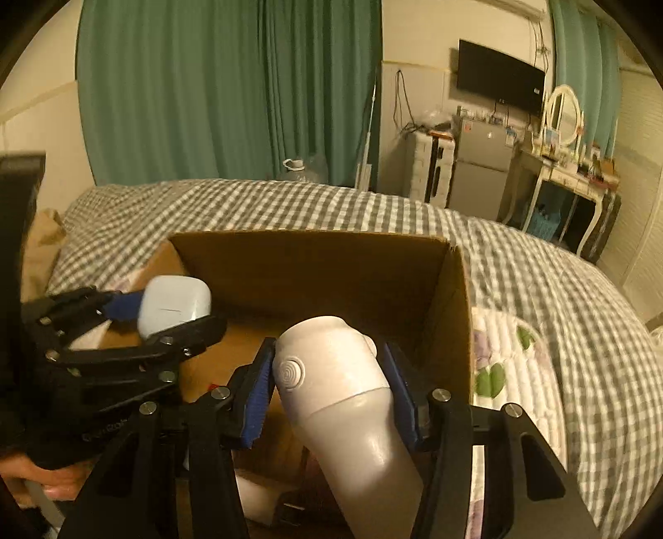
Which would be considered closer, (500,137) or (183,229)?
(183,229)

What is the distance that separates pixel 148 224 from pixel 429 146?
59.97 inches

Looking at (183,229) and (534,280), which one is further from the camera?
(183,229)

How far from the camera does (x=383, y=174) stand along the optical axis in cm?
194.8

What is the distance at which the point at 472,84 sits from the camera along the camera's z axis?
4.021 feet

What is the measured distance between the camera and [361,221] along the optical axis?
0.334 meters

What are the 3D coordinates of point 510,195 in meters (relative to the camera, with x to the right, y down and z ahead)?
(1.439, -0.665, 1.603)

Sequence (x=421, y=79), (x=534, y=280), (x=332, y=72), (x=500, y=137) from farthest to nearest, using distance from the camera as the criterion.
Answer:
(x=332, y=72)
(x=421, y=79)
(x=500, y=137)
(x=534, y=280)

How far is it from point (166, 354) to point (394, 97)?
6.784ft

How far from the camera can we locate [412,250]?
0.150 meters

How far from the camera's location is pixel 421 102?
148.4cm

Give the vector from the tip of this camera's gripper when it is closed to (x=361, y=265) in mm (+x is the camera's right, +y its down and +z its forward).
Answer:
(19, -45, 38)

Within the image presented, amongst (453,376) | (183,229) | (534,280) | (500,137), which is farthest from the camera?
(500,137)

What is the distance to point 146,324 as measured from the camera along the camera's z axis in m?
0.124

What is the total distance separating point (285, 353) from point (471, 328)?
81mm

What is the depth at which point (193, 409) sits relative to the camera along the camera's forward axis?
0.211 ft

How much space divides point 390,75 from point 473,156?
0.866m

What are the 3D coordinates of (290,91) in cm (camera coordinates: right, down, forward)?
(-33.1, -153.3, 167.3)

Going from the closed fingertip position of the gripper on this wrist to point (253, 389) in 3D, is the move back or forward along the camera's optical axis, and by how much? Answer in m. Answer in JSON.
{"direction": "back", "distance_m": 0.048}

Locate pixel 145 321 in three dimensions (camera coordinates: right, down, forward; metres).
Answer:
(-0.113, 0.026, 0.124)

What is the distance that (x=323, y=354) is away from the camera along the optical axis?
0.305 ft

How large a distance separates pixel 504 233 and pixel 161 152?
1365 mm

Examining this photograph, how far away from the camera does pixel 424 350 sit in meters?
0.177

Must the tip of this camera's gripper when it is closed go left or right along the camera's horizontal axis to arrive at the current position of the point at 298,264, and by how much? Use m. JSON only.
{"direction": "left", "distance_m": 0.024}

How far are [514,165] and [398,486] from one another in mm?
2216

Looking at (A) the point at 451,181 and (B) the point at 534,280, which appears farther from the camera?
(A) the point at 451,181

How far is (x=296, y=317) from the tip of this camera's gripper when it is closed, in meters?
0.109
